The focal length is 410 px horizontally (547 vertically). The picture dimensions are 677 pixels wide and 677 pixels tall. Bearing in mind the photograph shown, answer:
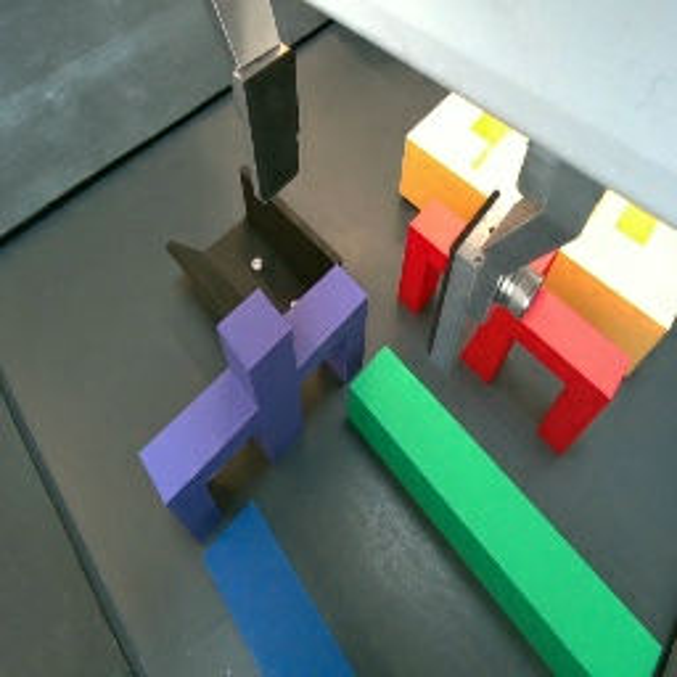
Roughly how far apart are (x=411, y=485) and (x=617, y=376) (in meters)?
0.137

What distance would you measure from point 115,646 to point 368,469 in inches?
6.94

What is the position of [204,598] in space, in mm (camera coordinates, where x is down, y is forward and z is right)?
(124, 260, -80)

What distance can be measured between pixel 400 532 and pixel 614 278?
209 mm

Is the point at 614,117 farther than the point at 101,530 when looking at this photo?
No

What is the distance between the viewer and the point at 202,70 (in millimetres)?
465

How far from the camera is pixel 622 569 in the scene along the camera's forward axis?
10.51 inches

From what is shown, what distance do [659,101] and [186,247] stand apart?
341mm

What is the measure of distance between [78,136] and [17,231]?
0.298 ft

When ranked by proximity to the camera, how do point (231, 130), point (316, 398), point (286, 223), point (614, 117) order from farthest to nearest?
point (231, 130)
point (286, 223)
point (316, 398)
point (614, 117)

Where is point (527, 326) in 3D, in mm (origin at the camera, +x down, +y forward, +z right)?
(-6, 268, 128)

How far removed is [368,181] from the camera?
424 millimetres

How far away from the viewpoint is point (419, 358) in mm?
335

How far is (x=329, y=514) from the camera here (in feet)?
0.927

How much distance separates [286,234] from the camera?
1.144ft

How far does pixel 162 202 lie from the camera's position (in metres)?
0.410

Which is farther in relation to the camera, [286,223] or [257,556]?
[286,223]

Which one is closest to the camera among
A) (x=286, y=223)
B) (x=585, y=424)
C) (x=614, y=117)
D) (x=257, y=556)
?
(x=614, y=117)

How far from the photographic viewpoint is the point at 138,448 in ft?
0.994

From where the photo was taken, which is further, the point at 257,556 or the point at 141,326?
the point at 141,326

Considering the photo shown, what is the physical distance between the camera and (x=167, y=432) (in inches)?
9.27

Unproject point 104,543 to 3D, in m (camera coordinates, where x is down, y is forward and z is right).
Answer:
(0.103, 0.274, -0.152)

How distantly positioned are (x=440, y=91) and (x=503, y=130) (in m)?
0.144
